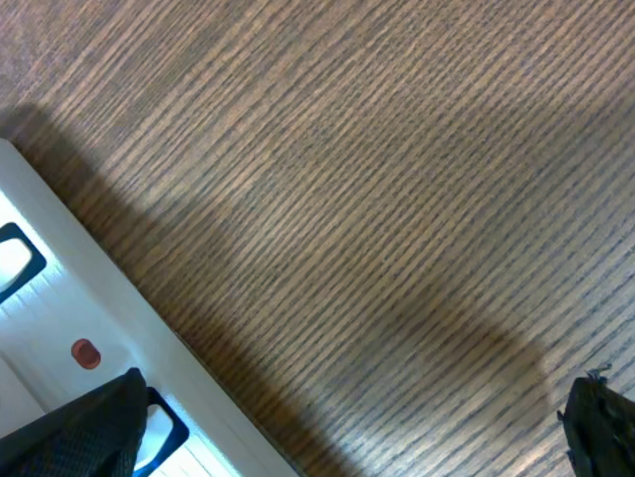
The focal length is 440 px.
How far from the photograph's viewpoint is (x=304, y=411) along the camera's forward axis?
11.5cm

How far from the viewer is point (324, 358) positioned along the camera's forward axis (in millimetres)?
114

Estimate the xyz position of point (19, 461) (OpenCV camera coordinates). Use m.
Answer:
(-0.041, 0.031, 0.064)

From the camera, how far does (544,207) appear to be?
100 millimetres

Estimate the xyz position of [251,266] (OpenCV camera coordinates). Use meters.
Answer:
(-0.017, 0.008, 0.119)

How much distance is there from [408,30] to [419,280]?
63mm

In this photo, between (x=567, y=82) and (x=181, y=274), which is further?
(x=181, y=274)

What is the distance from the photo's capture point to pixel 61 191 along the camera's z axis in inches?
5.26

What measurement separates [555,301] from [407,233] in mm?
39

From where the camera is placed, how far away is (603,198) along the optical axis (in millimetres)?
96

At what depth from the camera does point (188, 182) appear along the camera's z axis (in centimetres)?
12.4

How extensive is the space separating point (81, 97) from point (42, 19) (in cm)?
2.7

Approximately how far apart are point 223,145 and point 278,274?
38mm

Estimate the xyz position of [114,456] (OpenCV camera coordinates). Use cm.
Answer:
(-3.9, 4.2, 8.7)

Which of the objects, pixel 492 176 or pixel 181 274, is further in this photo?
pixel 181 274

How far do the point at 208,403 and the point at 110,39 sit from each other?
0.105 meters

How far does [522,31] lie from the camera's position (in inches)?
4.00

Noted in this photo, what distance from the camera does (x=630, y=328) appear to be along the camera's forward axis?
9.5 cm

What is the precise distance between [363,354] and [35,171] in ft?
0.354

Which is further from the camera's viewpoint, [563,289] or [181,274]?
[181,274]

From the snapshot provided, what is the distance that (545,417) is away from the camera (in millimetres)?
100
